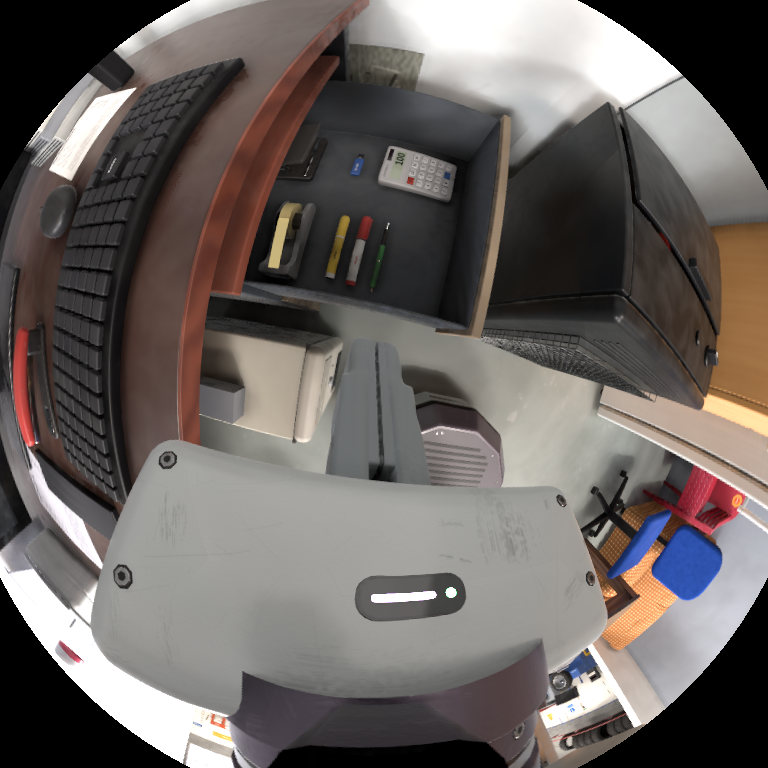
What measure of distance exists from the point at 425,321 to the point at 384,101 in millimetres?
419

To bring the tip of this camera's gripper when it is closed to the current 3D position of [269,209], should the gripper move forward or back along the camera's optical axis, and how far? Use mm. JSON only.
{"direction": "forward", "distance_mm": 247}

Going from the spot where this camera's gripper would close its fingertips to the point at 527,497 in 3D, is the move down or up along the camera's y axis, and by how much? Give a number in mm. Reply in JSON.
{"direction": "down", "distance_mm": 53}

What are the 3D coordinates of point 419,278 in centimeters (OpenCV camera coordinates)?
(6.5, -19.3, 44.6)

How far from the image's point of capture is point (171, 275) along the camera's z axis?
12.3 centimetres

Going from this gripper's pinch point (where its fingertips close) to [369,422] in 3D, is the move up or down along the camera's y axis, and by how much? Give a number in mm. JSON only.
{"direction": "down", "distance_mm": 36}

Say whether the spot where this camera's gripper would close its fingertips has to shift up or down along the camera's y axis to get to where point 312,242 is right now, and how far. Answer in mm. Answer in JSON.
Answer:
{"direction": "up", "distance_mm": 236}

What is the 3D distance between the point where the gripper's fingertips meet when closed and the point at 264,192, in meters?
0.246

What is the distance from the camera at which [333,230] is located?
0.414m

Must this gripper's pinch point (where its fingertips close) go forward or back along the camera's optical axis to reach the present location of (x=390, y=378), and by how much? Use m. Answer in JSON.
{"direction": "back", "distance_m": 0.044}

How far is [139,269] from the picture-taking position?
0.118 m

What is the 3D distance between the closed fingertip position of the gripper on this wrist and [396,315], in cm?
25.7

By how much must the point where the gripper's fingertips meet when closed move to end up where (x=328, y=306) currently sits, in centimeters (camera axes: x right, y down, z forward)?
(-18.0, -23.8, 69.4)

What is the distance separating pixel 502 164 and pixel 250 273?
1.546 feet

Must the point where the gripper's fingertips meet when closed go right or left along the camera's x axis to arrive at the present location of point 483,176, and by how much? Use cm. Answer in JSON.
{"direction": "right", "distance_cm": 17.1}

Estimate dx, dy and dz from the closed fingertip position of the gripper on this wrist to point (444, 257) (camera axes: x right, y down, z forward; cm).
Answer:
(12.2, -21.4, 29.5)

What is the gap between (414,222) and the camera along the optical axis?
42.0cm

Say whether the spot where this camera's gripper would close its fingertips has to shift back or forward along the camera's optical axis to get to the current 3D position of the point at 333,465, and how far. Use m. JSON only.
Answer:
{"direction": "back", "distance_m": 0.081}

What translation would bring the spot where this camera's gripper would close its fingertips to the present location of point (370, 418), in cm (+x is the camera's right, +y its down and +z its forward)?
(0.3, 3.5, -6.3)

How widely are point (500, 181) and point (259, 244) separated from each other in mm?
429
